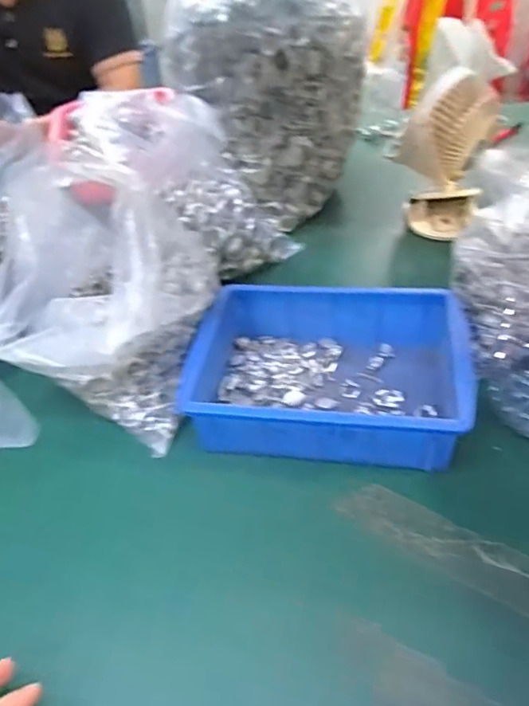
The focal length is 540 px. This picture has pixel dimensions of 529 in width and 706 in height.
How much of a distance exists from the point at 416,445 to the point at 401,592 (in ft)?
0.375

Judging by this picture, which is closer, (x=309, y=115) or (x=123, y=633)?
(x=123, y=633)

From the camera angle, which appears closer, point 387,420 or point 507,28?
point 387,420

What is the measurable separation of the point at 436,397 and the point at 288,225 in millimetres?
366

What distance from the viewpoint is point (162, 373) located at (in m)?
0.526

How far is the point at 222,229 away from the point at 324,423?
0.300 metres

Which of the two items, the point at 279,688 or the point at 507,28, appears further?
the point at 507,28

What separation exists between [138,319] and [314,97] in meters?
0.422

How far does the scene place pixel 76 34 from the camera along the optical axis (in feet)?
3.569

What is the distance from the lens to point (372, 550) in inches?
17.21

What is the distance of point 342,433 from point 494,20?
2.450 m

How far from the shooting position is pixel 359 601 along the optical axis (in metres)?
0.428

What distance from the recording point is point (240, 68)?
0.689m

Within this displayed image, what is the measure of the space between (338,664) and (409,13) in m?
2.546

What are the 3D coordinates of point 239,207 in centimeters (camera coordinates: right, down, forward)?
(-3.1, -17.7, 65.1)

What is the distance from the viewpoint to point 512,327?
1.659 ft

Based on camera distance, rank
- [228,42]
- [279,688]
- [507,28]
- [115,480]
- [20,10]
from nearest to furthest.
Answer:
[279,688]
[115,480]
[228,42]
[20,10]
[507,28]

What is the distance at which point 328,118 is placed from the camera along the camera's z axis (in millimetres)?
708

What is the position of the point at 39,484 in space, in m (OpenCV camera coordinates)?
(-0.204, 0.119, 0.484)

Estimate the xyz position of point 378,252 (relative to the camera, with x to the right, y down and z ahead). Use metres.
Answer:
(0.153, -0.134, 0.715)

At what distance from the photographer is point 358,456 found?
45.8 cm

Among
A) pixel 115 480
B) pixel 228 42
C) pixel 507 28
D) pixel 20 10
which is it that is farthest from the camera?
pixel 507 28

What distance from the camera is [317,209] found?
770 millimetres
